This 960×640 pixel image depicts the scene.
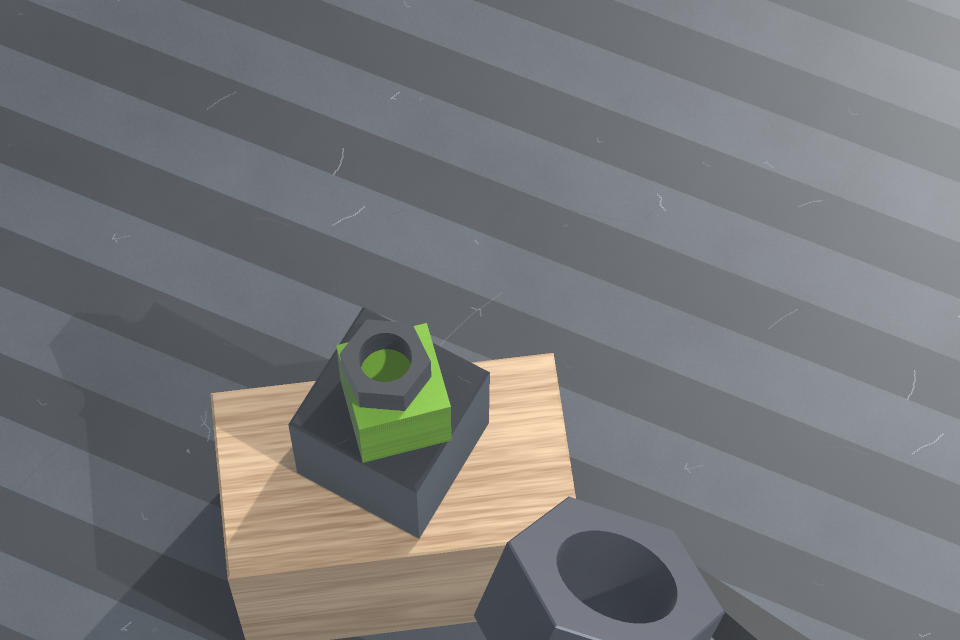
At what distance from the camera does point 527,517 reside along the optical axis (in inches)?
25.89

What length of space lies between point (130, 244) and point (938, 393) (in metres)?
0.252

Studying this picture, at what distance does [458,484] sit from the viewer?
0.661 meters

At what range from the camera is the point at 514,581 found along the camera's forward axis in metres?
0.389

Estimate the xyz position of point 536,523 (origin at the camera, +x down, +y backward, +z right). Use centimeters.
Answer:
(3.3, -39.7, 0.9)

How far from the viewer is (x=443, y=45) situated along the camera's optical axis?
794 mm

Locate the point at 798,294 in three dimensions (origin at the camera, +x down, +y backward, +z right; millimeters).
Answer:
(-8, -759, 98)

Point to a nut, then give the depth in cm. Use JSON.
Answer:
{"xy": [599, 574], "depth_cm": 40.7}

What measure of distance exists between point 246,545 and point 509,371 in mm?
86

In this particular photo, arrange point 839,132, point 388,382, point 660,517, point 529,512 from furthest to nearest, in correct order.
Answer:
point 839,132 > point 660,517 > point 529,512 > point 388,382

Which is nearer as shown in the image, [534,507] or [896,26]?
[534,507]

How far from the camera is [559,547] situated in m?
0.394

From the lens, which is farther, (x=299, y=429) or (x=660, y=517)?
(x=660, y=517)

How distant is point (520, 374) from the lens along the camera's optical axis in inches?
26.54

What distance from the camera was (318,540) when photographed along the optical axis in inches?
25.78

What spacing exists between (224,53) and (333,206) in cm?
6.5

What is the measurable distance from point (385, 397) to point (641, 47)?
23.6cm

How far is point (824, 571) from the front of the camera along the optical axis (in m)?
0.724
